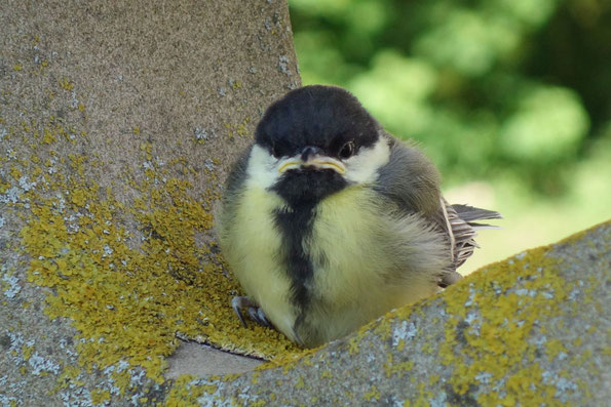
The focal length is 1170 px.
How wide is the bird, so I know how far to open the claw, in centimeters? No need to be exact.
5
What's the camera's distance to the bird, in centimeters? No need to be exact.
27
